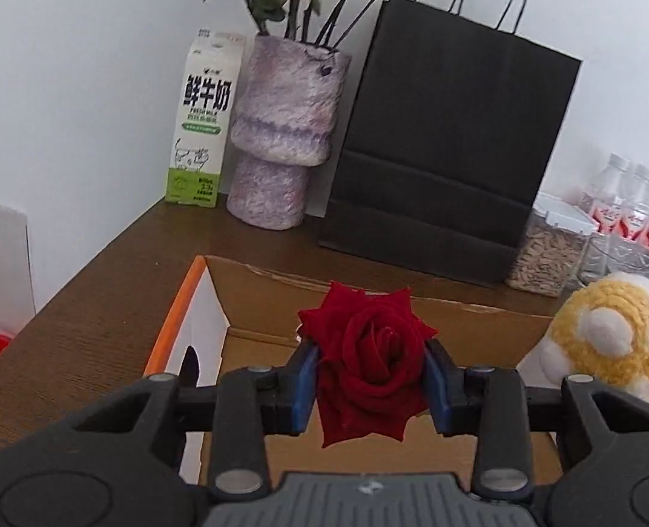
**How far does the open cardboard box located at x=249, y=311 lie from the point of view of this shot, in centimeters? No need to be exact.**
Roughly 38cm.

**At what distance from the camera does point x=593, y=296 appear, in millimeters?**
Roughly 174mm.

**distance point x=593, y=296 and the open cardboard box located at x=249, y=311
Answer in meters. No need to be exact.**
Roughly 0.27m.

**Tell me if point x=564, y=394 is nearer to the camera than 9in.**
Yep.

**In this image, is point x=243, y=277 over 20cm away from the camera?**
Yep.

